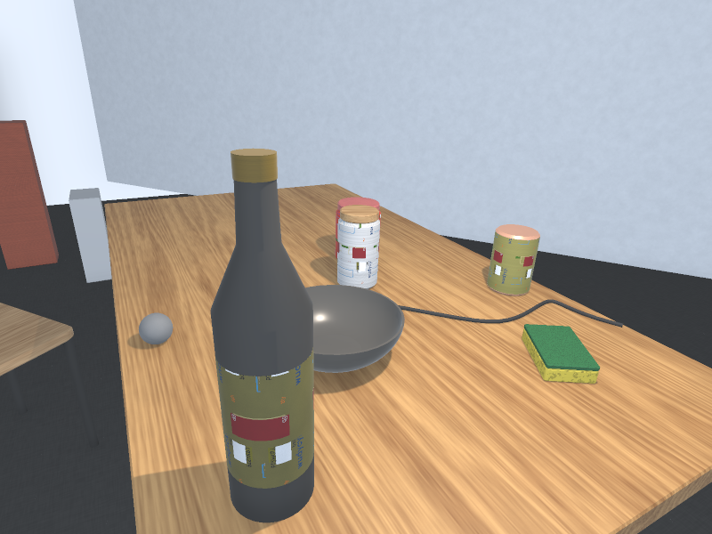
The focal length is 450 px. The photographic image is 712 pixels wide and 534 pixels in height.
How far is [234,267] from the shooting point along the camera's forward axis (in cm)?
31.4

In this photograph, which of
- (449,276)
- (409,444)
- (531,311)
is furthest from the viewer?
(449,276)

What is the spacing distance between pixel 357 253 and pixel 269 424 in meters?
0.448

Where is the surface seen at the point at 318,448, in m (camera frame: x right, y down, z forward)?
(-0.038, 0.184, 0.460)

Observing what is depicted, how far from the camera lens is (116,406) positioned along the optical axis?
1.756m

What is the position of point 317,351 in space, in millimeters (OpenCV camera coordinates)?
(-52, 114, 612)

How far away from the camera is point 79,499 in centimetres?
137.5

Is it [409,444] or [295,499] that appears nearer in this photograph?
[295,499]

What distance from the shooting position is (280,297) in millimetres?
315

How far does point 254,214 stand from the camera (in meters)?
0.300

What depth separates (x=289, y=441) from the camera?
0.356 metres

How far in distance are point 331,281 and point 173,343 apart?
0.299m

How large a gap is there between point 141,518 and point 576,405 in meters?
0.467

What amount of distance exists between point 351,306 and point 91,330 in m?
2.061

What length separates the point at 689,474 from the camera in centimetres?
44.3

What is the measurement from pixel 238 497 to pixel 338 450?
0.112 metres

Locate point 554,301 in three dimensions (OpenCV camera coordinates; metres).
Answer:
(0.336, 0.058, 0.769)

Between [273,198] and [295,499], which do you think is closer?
[273,198]

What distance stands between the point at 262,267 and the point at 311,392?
120mm

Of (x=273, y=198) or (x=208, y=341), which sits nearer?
(x=273, y=198)

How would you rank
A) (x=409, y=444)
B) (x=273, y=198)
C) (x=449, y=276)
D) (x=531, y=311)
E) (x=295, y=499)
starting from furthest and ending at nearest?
1. (x=449, y=276)
2. (x=531, y=311)
3. (x=409, y=444)
4. (x=295, y=499)
5. (x=273, y=198)

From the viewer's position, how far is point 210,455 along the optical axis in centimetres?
44.7

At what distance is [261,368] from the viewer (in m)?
0.321
